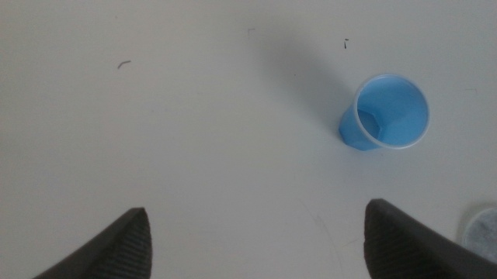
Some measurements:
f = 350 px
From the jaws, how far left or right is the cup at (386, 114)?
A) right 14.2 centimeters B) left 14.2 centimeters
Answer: A) right 14.2 centimeters
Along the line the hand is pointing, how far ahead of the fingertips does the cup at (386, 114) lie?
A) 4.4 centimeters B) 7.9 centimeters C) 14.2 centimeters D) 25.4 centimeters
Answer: D) 25.4 centimeters
